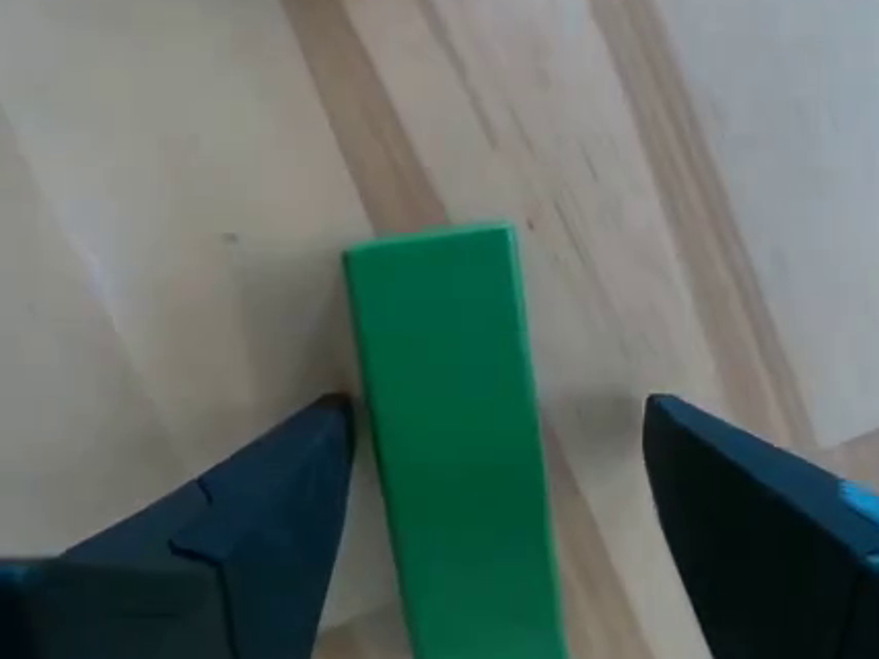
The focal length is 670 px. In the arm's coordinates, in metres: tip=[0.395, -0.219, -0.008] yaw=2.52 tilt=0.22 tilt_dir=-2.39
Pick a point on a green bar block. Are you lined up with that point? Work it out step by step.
Green bar block: pixel (449, 431)
Going straight down, the gripper lands at: (504, 423)
Gap right in the image ≈ -0.009 m
Gap up in the image ≈ 0.004 m
Image right, in the arm's axes = (cos(yaw), sin(yaw)) = (cos(2.52), sin(2.52)) = (-0.813, 0.582)
Image up, in the arm's axes = (-sin(yaw), cos(yaw)) = (-0.582, -0.813)
Move = gap right × image right + gap up × image up = -0.009 × (-0.813, 0.582) + 0.004 × (-0.582, -0.813) = (0.005, -0.008) m
Goal = tip + move = (0.395, -0.219) + (0.005, -0.008) = (0.400, -0.227) m
Distance to move = √(0.005² + (-0.008)²) = 0.009 m
Lined up (within 0.02 m)? 0.009 < 0.02, so yes
